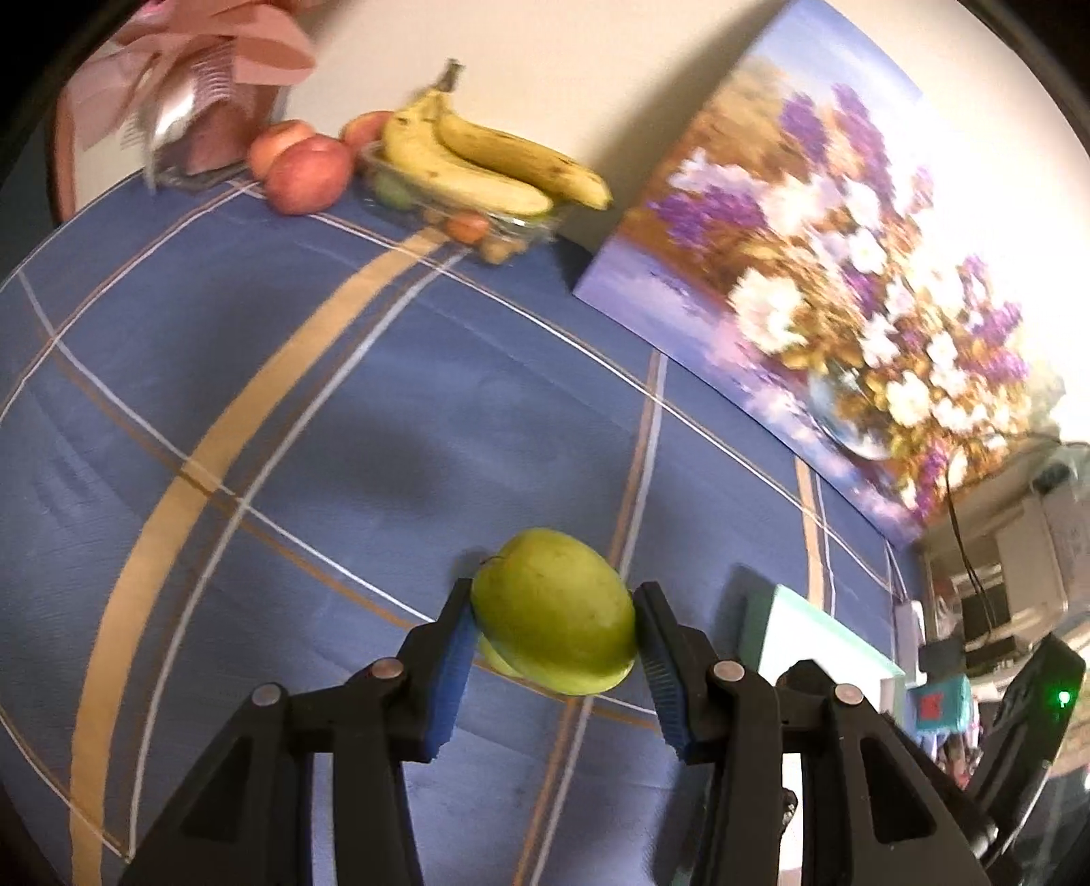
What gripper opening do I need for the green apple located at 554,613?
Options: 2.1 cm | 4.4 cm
4.4 cm
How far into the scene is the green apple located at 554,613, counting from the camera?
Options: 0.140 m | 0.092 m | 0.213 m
0.092 m
